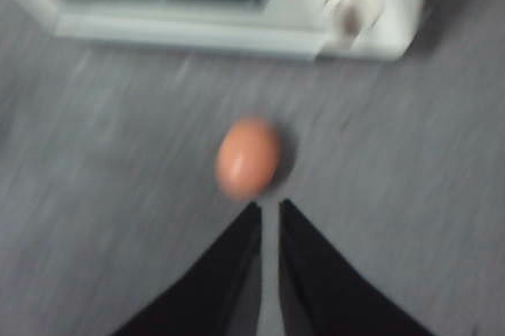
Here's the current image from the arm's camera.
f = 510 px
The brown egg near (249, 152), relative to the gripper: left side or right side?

Left, as far as I can tell.

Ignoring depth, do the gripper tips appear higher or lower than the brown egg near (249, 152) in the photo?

The gripper tips are lower in the photo.

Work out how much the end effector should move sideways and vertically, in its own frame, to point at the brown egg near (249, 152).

Move 0.5 inches to the left and 3.9 inches down.

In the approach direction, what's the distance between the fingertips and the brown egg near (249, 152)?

8.7 inches ahead.

